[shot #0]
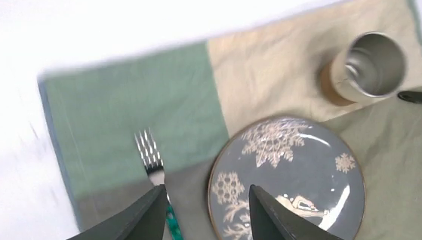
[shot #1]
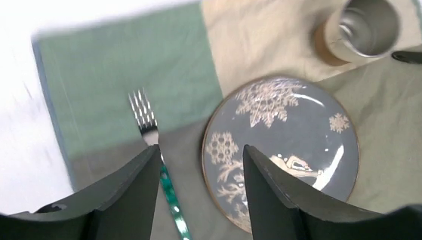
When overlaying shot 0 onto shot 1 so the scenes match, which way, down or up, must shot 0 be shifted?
up
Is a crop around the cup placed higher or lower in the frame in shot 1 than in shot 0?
higher
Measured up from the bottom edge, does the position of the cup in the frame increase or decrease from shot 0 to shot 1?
increase
